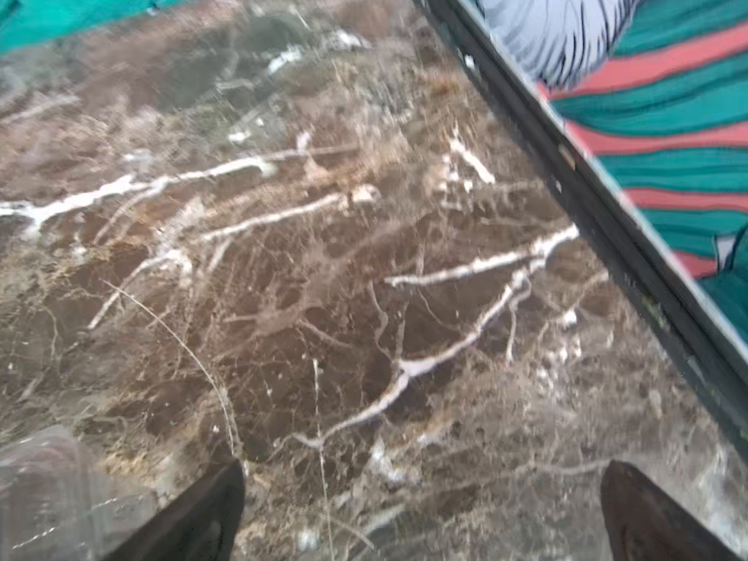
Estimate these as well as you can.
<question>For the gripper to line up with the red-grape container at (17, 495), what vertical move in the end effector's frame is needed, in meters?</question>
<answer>0.066 meters down</answer>
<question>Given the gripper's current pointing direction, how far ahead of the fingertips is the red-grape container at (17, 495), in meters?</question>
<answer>Approx. 0.038 meters</answer>
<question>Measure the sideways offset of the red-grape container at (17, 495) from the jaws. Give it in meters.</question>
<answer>0.178 meters left</answer>
